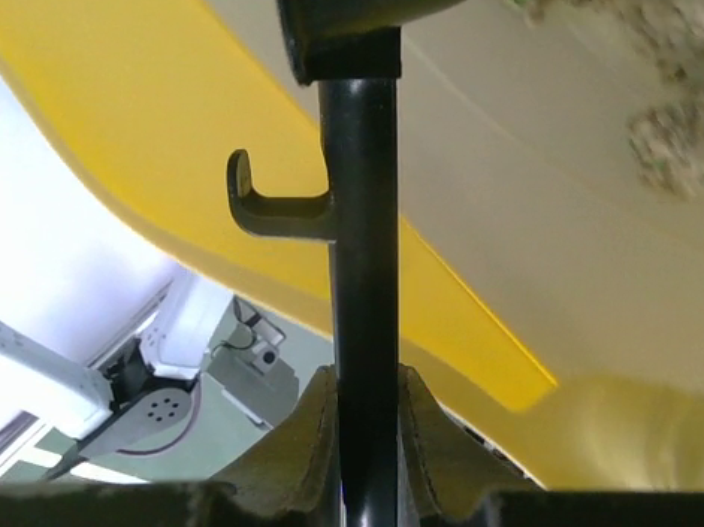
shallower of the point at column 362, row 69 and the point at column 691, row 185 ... the point at column 362, row 69
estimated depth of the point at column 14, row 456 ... 1.024 m
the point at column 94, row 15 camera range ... 0.179 m
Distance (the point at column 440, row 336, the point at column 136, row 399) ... 0.552 m
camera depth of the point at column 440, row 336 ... 0.160 m
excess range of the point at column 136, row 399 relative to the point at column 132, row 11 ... 0.450 m
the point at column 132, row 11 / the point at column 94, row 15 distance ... 0.011 m
